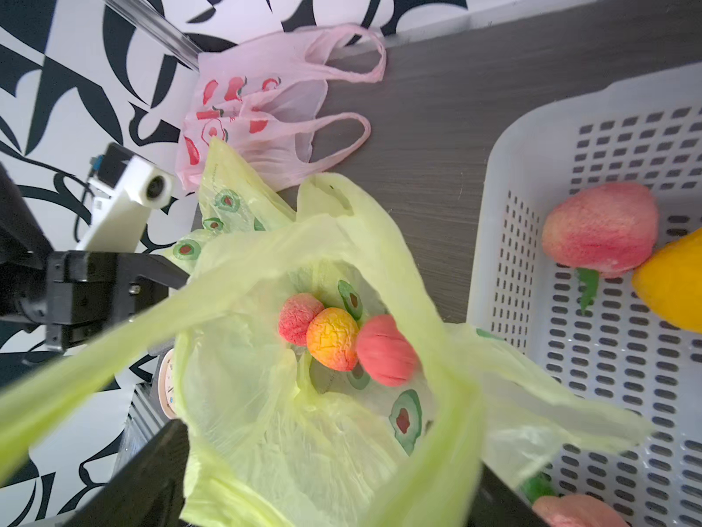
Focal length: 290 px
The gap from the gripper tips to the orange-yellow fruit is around 19.4 centimetres.
